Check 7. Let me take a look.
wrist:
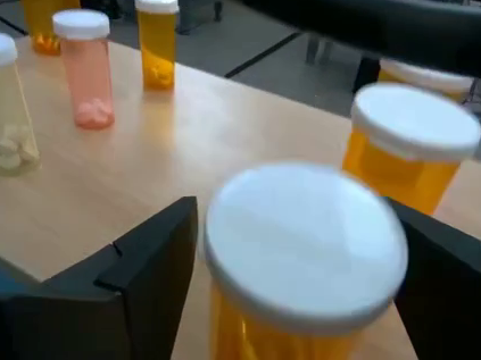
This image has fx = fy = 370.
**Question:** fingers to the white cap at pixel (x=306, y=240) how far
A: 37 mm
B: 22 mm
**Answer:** A: 37 mm

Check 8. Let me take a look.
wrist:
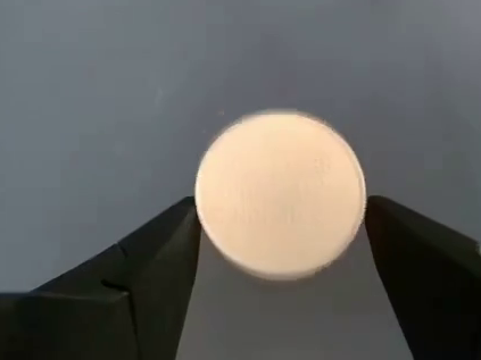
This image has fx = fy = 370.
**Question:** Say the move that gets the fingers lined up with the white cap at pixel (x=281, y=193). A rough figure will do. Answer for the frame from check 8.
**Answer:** 5 mm left, 12 mm up

